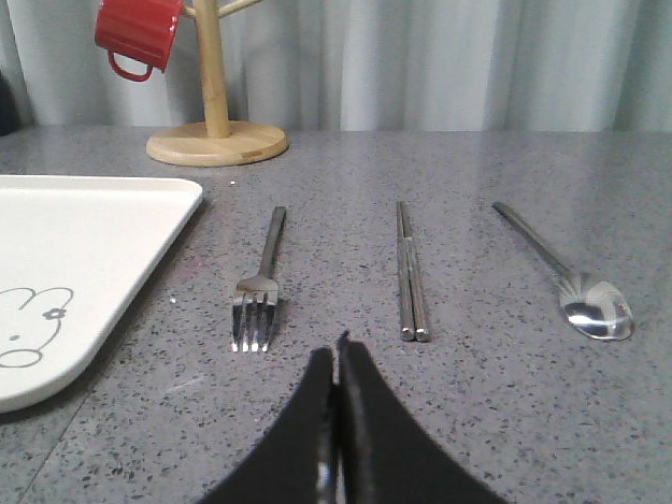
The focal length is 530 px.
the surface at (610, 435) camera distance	0.22 m.
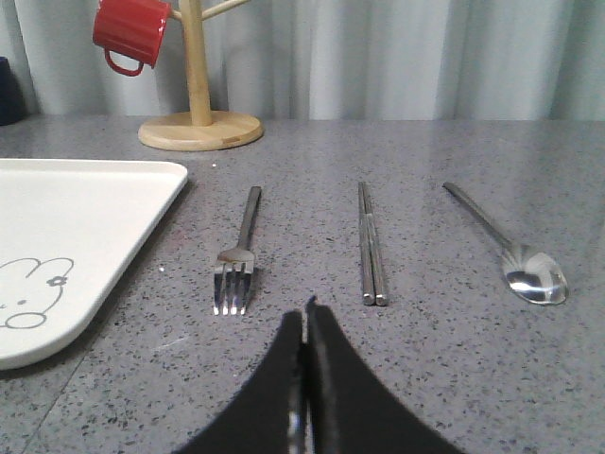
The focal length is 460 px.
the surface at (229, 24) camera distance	0.60 m.
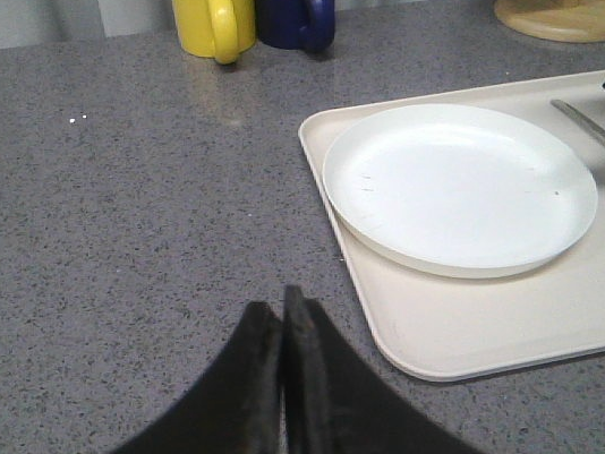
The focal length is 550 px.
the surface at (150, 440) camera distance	0.07 m.
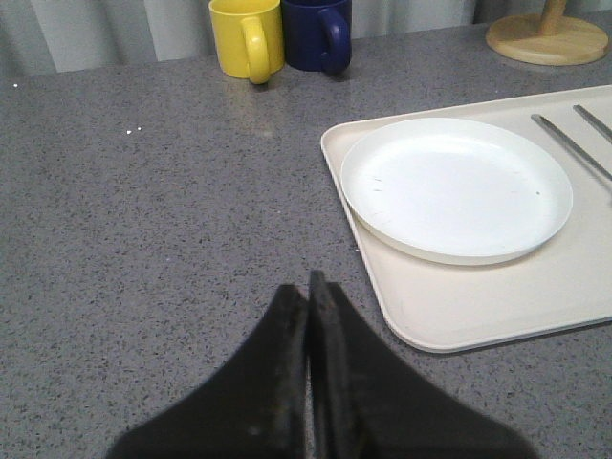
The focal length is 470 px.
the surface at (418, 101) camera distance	0.53 m.
